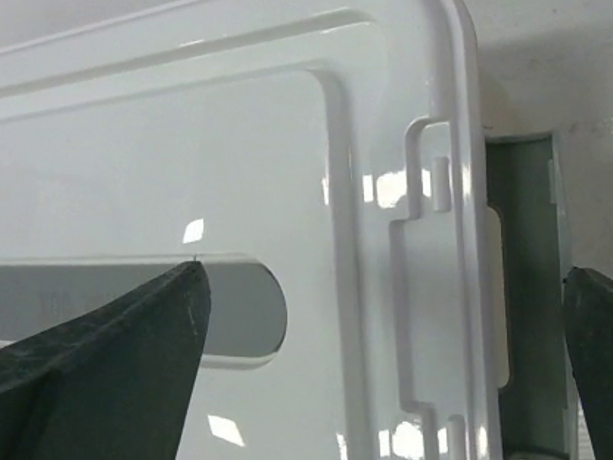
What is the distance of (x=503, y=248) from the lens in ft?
0.618

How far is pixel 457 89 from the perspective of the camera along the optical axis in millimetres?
173

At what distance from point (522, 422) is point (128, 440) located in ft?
0.403

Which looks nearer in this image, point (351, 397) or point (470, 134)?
point (470, 134)

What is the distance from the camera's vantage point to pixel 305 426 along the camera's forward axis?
202 millimetres

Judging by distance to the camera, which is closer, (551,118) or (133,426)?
(133,426)

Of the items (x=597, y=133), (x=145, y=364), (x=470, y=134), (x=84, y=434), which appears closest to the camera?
(x=84, y=434)

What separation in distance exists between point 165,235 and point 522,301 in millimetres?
122

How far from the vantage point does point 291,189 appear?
0.655 ft

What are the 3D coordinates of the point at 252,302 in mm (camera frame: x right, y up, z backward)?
(-16, -23, -211)

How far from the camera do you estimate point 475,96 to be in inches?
6.81

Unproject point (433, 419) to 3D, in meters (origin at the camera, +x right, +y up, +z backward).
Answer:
(0.037, -0.054, -0.183)

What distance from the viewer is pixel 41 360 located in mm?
94

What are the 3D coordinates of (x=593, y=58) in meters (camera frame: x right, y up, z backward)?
(0.136, 0.082, -0.285)

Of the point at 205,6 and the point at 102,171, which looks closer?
the point at 205,6

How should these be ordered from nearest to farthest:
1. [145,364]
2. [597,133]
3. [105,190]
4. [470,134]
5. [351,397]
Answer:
[145,364], [470,134], [351,397], [105,190], [597,133]

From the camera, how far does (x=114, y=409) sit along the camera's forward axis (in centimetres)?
10.5

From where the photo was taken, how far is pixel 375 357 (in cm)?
18.8

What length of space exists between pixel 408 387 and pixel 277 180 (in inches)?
2.91

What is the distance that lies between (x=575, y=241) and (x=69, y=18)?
394 mm

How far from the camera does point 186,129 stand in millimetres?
222

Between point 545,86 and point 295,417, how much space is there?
0.657 feet

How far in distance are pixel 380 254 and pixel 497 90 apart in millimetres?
170
